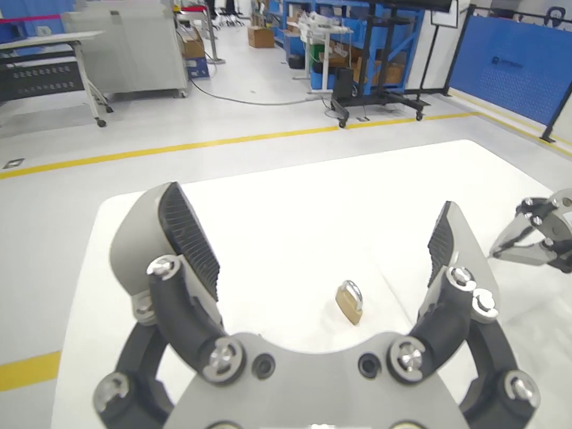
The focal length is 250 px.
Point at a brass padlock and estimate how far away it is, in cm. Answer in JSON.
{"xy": [348, 295], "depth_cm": 32.8}
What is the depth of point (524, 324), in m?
0.34
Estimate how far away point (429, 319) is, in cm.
7.4
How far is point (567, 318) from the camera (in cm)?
35.6
